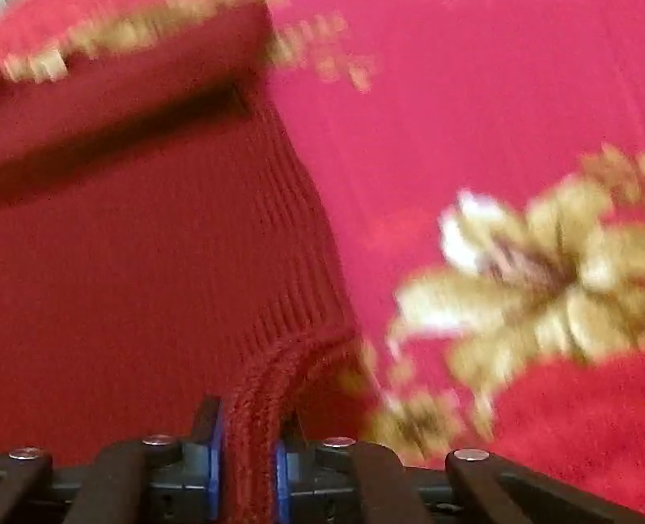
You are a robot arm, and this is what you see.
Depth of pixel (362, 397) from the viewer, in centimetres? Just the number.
24.3
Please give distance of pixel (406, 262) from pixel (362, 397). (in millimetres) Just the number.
76
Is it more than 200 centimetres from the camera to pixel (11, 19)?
No
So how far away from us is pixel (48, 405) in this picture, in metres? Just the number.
0.266
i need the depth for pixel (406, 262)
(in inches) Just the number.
11.5
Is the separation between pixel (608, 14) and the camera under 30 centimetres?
No
